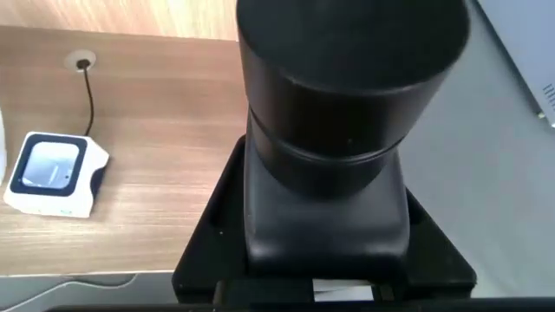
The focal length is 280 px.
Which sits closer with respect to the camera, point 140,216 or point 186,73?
point 140,216

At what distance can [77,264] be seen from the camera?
411 mm

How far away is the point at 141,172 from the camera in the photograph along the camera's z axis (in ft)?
1.597

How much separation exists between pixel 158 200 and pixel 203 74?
271mm

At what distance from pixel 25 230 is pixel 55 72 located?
303mm

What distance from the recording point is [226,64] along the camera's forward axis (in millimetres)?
597

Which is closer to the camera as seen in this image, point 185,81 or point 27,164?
point 27,164

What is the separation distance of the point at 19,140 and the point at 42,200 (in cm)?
15.0

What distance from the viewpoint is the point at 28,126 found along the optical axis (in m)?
0.487

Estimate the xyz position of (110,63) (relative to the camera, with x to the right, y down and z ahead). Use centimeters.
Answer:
(-33.0, -18.4, 55.8)

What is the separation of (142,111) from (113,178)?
0.448 ft

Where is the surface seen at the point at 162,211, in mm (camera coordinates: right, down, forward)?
(-188, 94, 467)

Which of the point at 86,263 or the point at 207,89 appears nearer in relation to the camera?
the point at 86,263

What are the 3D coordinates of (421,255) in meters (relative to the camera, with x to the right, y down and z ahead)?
(0.039, 0.027, 0.075)

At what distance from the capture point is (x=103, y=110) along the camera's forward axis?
519mm

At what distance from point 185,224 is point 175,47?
36.9 cm

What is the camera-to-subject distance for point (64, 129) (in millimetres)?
493

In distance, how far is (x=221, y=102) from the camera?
0.566 meters

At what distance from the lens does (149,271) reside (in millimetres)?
427

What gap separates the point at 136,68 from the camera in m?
0.562

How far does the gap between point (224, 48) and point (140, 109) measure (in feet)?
0.714
